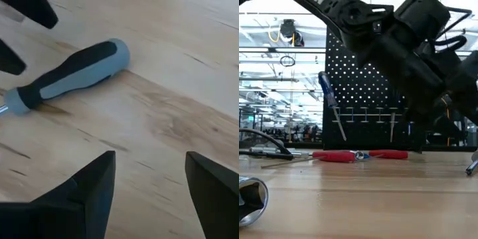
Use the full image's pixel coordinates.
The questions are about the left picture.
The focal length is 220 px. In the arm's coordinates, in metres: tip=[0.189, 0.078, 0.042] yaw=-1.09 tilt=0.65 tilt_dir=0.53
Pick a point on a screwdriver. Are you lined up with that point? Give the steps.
Screwdriver: at (67, 71)
Spot straight below the gripper: (147, 166)
Offset right in the picture ≈ -0.059 m
Offset up in the picture ≈ 0.067 m
Picture right, in the arm's axes = (cos(yaw), sin(yaw)) = (cos(-1.09), sin(-1.09)) = (0.462, -0.887)
Picture up, in the arm's axes = (-sin(yaw), cos(yaw)) = (0.887, 0.462)
Move = offset right * picture right + offset up * picture up = -0.059 * (0.462, -0.887) + 0.067 * (0.887, 0.462) = (0.032, 0.083) m
New position = tip + move = (0.189, 0.078) + (0.032, 0.083) = (0.221, 0.161) m
Distance to move = sqrt(0.032^2 + 0.083^2) = 0.089 m
Lined up (within 0.02 m)? 0.089 >= 0.02, so no
